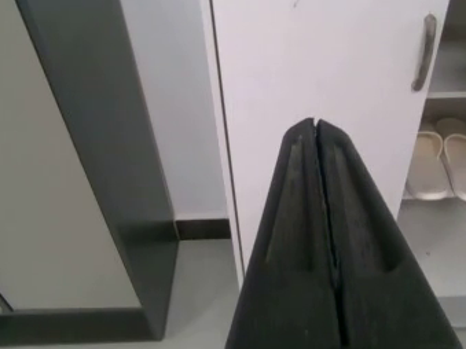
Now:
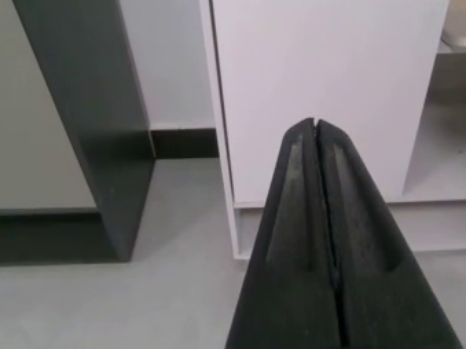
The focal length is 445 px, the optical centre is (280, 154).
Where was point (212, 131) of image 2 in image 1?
[226, 220]
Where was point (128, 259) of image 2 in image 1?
[161, 337]
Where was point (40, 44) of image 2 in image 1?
[108, 211]
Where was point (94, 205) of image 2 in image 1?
[138, 305]
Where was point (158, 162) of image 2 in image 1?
[181, 246]
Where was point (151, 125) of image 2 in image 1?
[176, 216]
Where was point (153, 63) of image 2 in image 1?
[179, 173]
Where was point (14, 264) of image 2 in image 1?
[71, 342]
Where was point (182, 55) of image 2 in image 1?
[203, 168]
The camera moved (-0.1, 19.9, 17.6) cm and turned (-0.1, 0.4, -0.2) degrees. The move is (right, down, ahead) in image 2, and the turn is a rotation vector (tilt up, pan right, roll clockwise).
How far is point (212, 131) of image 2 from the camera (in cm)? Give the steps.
In image 1: (226, 220)
Lens distortion: small
With the camera's turn undone = (226, 220) rotated by (0.1, -0.4, 0.2) degrees = (223, 219)
Parallax in y = 219 - 131 = 88 px
Pixels from centre = 219 - 154 = 65 px
Depth = (focal length * move down - pixels from centre * move ahead) / parallax = (445 * 19.9 - 65 * 17.6) / 88 = (8855.5 - 1144) / 88 = 7711.5 / 88 = 87.6 cm
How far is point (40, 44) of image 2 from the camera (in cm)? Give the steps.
In image 1: (108, 211)
Lens distortion: small
With the camera's turn undone = (108, 211) rotated by (0.1, -0.4, 0.2) degrees = (104, 210)
Parallax in y = 210 - 44 = 166 px
Pixels from centre = 210 - 154 = 56 px
Depth = (focal length * move down - pixels from centre * move ahead) / parallax = (445 * 19.9 - 56 * 17.6) / 166 = (8855.5 - 985.6) / 166 = 7869.9 / 166 = 47.4 cm
